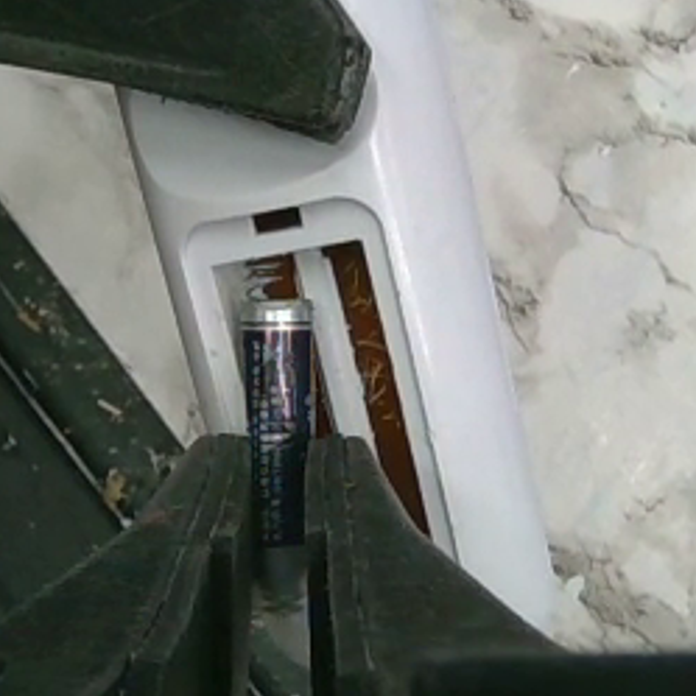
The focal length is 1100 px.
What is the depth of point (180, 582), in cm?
9.2
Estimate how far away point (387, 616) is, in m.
0.08
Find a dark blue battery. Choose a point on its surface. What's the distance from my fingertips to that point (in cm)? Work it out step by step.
Where the fingertips would meet: at (283, 462), depth ≈ 14.9 cm
Dark blue battery: at (275, 325), depth ≈ 14.5 cm
Forward = object depth − fingertip depth = 14.5 − 14.9 = -0.4 cm
Right of the fingertips ≈ -0.1 cm
Down from the fingertips ≈ -1.8 cm
Straight-line distance = √(forward² + right² + down²) = √((-0.4)² + (-0.1)² + (-1.8)²) = 1.8 cm
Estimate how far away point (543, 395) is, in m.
0.35
